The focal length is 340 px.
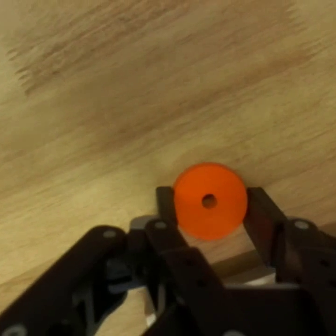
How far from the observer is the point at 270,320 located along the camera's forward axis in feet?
0.281

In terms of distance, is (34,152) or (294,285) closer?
(294,285)

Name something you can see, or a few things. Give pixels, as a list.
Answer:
- orange ring [202, 221]

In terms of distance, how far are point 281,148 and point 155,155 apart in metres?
0.062

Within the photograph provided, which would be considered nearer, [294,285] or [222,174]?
[294,285]

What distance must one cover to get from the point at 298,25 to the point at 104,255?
0.137 meters

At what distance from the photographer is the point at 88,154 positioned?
16.7cm

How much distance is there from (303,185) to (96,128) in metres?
0.107

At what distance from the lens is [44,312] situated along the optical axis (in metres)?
0.082

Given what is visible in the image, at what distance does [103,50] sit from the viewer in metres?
0.162

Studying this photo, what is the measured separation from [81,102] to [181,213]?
0.236 ft

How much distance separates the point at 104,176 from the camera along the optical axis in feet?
0.553

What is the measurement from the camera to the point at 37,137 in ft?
0.540

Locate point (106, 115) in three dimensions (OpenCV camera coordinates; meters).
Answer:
(-0.030, -0.026, 0.165)

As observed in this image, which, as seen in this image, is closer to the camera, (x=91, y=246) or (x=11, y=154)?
(x=91, y=246)

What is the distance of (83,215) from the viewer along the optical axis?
170mm

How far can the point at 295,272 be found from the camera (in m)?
0.104

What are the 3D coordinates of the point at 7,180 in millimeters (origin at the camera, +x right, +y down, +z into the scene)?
(-80, 6, 166)
